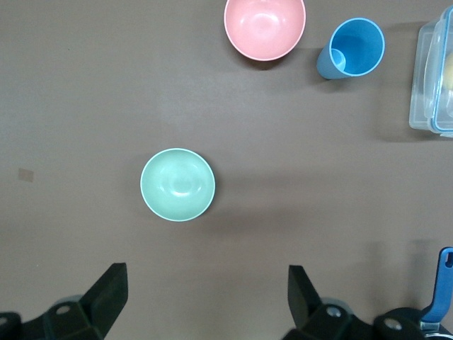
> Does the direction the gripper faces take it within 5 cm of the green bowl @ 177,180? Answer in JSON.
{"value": false}
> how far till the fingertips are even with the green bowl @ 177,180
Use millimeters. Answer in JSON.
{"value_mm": 375}
